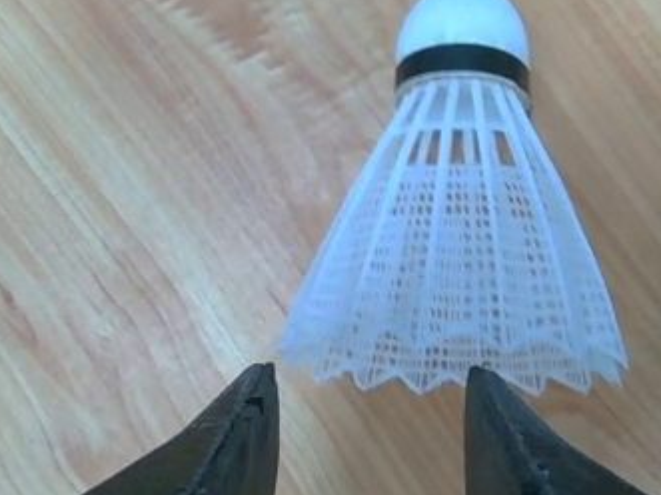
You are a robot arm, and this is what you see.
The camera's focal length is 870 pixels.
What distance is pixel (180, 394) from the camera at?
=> 191 mm
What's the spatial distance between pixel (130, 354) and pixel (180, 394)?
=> 14 mm
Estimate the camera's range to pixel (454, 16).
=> 163 mm
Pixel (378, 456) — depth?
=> 186 mm
